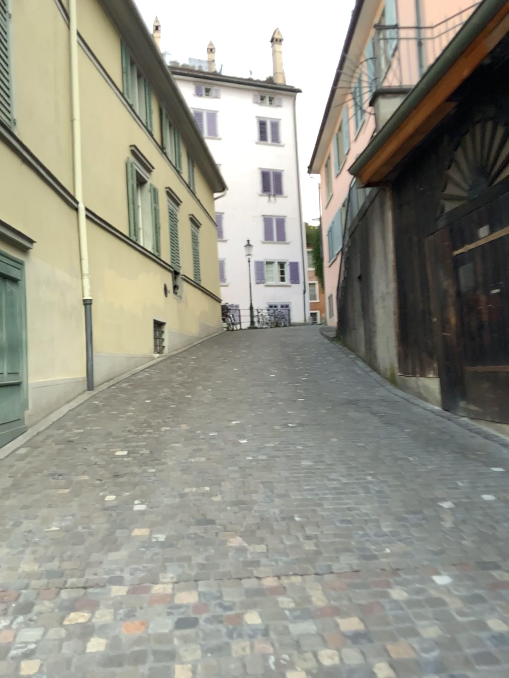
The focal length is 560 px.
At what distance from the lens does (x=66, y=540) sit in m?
3.24

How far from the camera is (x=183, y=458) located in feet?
16.0

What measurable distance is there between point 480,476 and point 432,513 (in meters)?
0.92

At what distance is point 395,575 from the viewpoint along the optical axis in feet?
9.15

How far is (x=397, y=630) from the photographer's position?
233 cm

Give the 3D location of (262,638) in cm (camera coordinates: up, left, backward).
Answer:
(-123, -3, -230)

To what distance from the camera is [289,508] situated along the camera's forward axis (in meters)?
3.71

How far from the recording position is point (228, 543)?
3188 millimetres

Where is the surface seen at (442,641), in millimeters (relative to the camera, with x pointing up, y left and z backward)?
(-1221, -751, -2258)

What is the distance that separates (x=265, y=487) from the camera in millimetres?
4133

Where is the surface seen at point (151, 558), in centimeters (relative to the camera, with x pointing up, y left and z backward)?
(-118, 56, -300)

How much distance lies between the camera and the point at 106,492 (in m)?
4.02

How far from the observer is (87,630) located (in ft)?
7.78

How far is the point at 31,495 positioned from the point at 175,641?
210cm
